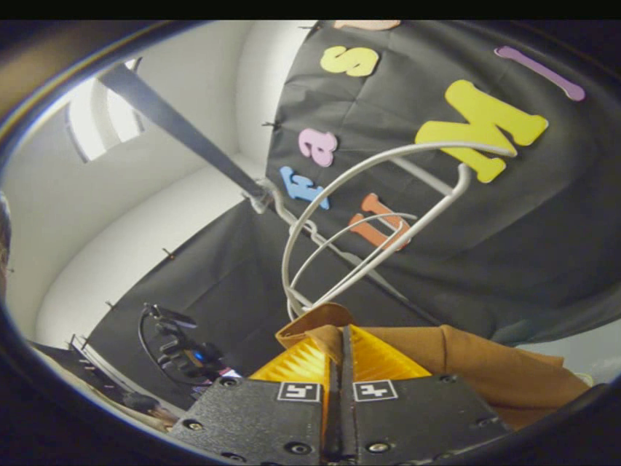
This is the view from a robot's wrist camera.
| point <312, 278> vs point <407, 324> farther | point <312, 278> |
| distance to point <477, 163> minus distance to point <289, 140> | -51.4cm |
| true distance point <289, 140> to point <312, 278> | 80.6cm |
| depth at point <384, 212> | 89.6cm |
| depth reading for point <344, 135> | 75.5cm |
